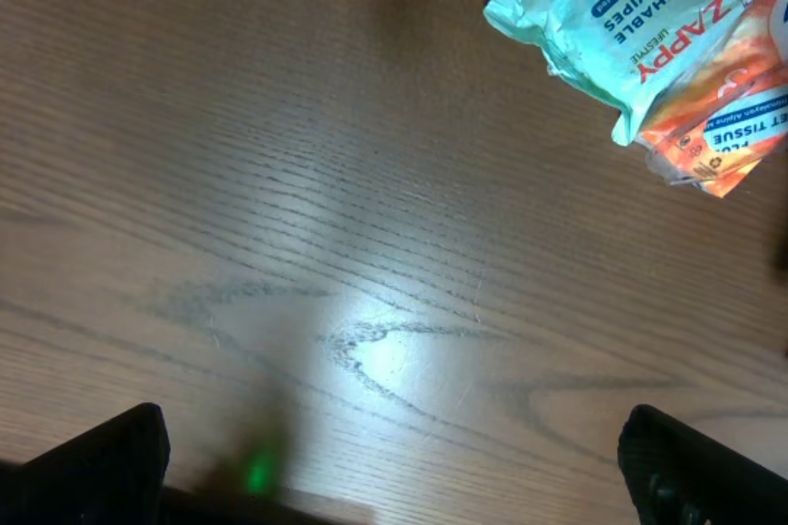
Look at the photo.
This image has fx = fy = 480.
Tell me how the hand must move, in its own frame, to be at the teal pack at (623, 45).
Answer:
8.5 cm to the right / 6.8 cm up / 11.9 cm forward.
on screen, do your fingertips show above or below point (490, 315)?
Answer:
Below.
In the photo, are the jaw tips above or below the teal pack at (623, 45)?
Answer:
Below.
